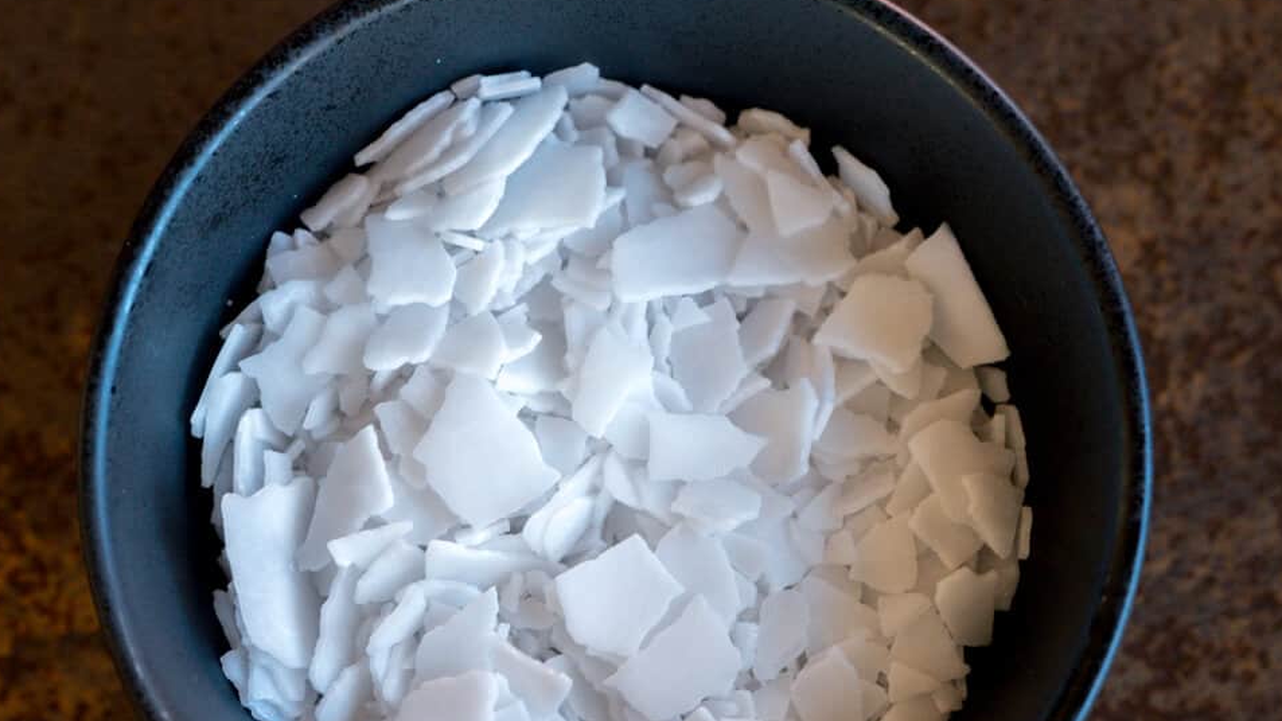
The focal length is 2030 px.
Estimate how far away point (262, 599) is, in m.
0.237
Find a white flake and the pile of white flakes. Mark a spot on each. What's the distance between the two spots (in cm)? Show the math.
White flake: pixel (272, 569), depth ≈ 23.9 cm
Pile of white flakes: pixel (607, 490), depth ≈ 24.1 cm
Difference across the image ≈ 4.0 cm
Depth difference = 24.1 - 23.9 = 0.2 cm
Distance = sqrt(difference across the image^2 + depth difference^2) = sqrt(4.0^2 + 0.2^2) = 4.0 cm
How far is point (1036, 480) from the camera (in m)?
0.242
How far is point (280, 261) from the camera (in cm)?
24.7
